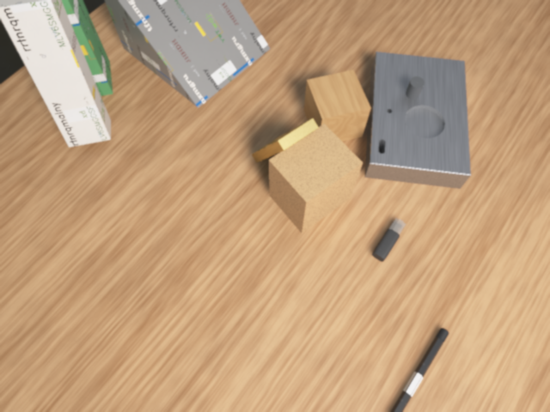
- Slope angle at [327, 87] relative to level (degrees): 0
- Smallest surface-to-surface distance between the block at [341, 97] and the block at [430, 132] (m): 0.006
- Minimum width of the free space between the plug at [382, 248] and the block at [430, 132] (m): 0.048
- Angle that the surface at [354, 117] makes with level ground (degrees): 90
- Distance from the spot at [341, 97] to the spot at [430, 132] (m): 0.105
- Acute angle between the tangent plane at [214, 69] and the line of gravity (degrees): 48
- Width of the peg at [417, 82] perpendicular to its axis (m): 0.016
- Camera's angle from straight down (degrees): 25
